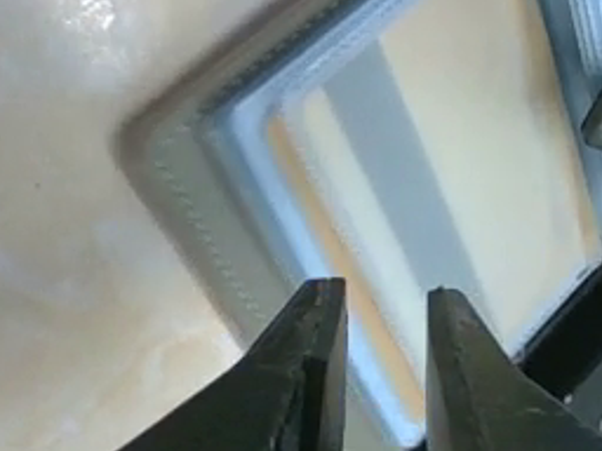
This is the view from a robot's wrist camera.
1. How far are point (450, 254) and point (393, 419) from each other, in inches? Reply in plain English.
From point (450, 254) to point (393, 419) it is 1.5 inches.
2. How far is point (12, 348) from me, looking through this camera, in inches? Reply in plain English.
The distance from the camera to point (12, 348) comes out to 6.2 inches.
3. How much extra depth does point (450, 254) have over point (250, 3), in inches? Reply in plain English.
Taking point (250, 3) as the reference, point (450, 254) is farther away by 1.4 inches.
